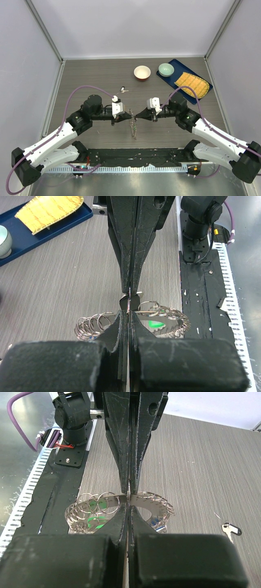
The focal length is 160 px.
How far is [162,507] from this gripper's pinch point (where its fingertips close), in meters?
0.055

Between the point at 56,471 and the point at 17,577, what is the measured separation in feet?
1.405

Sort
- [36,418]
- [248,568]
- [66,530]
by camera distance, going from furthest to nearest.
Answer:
[36,418] > [248,568] > [66,530]

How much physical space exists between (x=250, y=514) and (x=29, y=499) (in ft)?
1.911

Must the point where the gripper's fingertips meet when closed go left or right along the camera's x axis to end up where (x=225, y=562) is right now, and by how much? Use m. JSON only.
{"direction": "right", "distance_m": 0.021}

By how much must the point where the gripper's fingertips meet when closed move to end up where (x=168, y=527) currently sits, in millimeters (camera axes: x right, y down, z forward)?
(93, 73, 239)

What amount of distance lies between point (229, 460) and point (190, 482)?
205 millimetres

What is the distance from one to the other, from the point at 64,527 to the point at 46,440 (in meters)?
0.277

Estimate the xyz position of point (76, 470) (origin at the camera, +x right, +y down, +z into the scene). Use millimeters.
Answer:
(-148, -51, 427)

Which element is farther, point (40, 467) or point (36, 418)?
point (36, 418)

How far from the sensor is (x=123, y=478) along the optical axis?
0.153m

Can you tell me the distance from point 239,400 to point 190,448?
0.325 meters

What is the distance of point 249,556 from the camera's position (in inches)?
15.15

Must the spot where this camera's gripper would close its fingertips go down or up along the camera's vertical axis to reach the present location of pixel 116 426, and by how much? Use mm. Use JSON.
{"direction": "up", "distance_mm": 70}

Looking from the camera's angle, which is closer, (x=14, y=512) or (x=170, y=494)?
(x=14, y=512)

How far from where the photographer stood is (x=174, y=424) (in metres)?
0.609

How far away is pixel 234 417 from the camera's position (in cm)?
69.6

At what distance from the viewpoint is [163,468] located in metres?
0.484

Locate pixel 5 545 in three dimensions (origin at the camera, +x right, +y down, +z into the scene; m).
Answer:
(-0.246, 0.109, 0.310)

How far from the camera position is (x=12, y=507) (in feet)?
1.149

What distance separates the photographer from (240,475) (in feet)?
1.723

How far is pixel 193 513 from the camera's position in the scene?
0.421 meters

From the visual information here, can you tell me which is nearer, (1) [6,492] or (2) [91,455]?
(1) [6,492]

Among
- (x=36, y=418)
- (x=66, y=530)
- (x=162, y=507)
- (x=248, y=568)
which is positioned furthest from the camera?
(x=36, y=418)

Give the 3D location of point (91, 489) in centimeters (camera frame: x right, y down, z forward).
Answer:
(-10.1, -0.1, 40.6)

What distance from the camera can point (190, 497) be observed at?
446mm

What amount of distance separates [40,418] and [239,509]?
0.668 m
